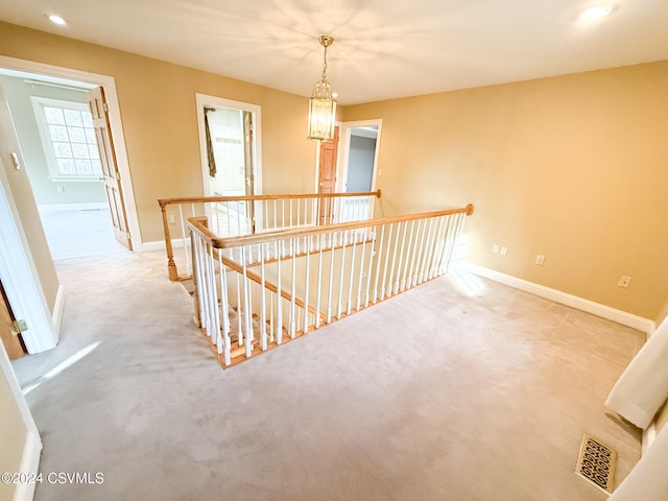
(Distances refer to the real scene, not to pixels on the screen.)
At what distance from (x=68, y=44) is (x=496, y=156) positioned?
16.5 ft

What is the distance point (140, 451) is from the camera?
4.00 feet

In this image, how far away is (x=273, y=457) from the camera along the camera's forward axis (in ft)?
4.07

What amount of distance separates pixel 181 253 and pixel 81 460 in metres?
2.83

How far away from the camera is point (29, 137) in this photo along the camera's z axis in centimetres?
527

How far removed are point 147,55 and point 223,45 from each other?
1.22 meters

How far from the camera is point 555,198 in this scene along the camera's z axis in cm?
293

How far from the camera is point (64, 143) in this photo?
573 centimetres

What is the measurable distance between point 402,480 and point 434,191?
12.1 feet

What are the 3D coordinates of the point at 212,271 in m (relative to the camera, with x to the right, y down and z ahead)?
(-0.78, 0.14, 1.65)

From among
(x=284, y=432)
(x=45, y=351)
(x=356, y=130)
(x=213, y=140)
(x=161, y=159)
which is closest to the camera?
(x=284, y=432)

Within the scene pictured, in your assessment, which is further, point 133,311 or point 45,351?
point 133,311

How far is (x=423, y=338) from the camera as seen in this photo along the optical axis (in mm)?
2193

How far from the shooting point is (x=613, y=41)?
2.01 metres

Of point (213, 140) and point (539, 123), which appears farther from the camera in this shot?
point (213, 140)

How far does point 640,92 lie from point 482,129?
1.35 metres

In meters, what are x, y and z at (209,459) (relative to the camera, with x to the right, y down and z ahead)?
(-0.59, 0.99, 1.21)

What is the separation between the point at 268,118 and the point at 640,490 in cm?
497

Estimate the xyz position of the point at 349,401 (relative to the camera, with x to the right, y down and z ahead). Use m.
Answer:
(0.09, 0.92, 1.56)

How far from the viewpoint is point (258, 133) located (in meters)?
4.18

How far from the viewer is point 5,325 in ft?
5.42

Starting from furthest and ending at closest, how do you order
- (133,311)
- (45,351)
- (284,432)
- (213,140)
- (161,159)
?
(213,140), (161,159), (133,311), (45,351), (284,432)

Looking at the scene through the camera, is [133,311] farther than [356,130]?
No
